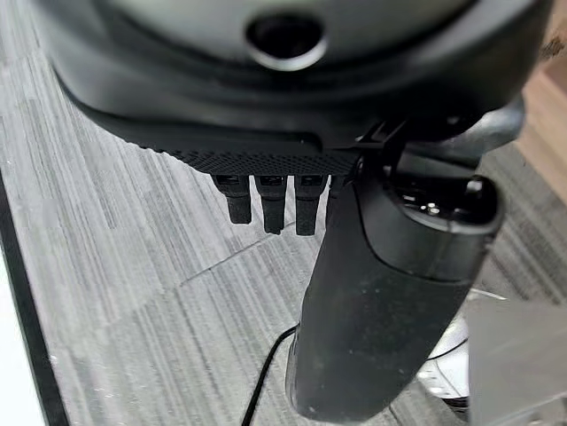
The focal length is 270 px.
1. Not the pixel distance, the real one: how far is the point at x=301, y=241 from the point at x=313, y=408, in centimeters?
~54.7 cm
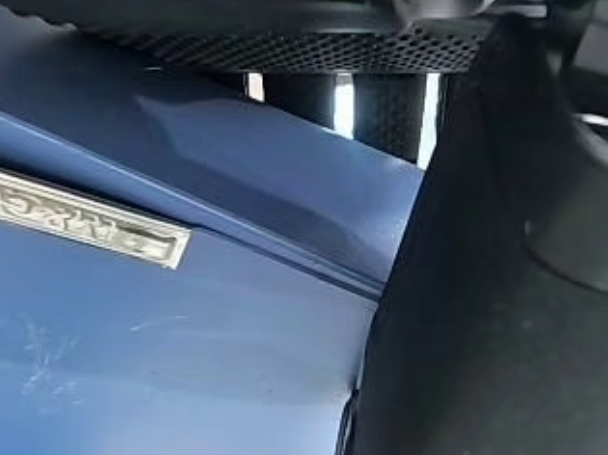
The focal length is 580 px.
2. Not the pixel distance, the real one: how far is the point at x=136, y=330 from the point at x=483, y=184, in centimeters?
~6.7 cm
